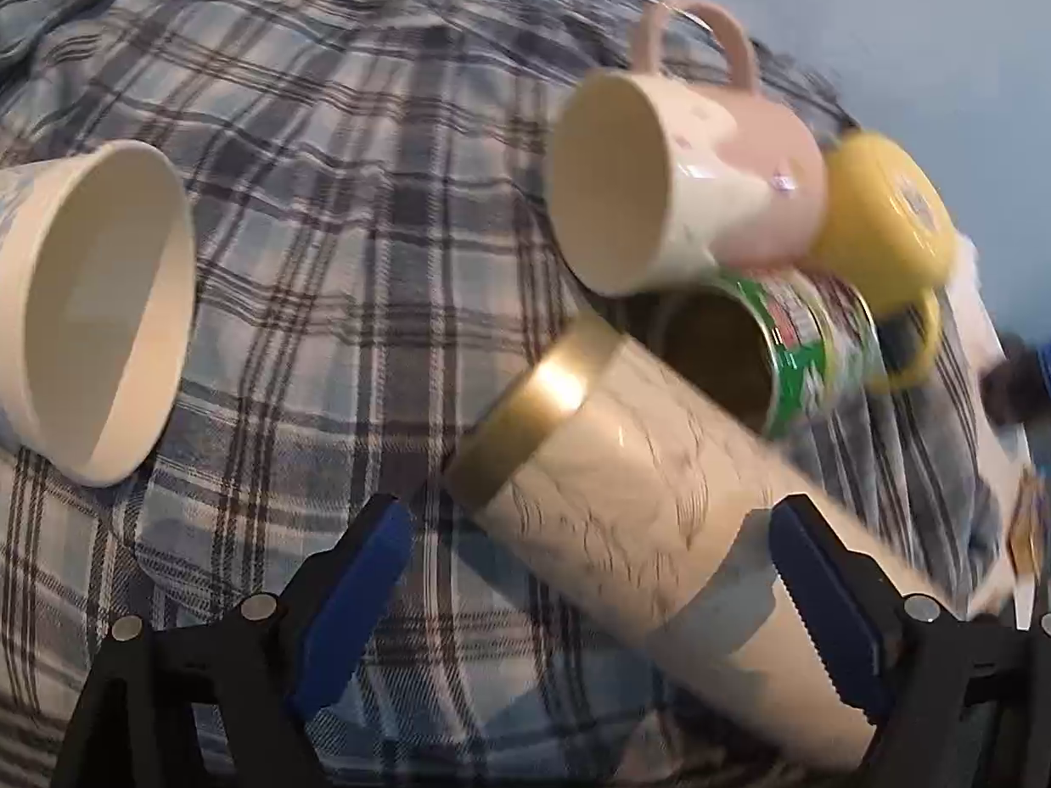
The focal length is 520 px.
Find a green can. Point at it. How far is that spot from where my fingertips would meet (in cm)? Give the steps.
Where the fingertips would meet: at (590, 492), depth ~ 13.1 cm
Green can: at (772, 346), depth ~ 15.6 cm
Forward = object depth - fingertip depth = 15.6 - 13.1 = 2.5 cm
Right of the fingertips ~ 5.6 cm
Down from the fingertips ~ -3.8 cm
Distance = sqrt(forward**2 + right**2 + down**2) = sqrt(2.5**2 + 5.6**2 + (-3.8)**2) = 7.2 cm
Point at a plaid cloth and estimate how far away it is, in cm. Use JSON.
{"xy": [352, 86], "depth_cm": 19.8}
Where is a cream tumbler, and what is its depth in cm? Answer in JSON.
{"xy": [602, 468], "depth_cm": 11.6}
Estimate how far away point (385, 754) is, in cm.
11.7
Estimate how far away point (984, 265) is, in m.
0.828
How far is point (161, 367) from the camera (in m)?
0.126
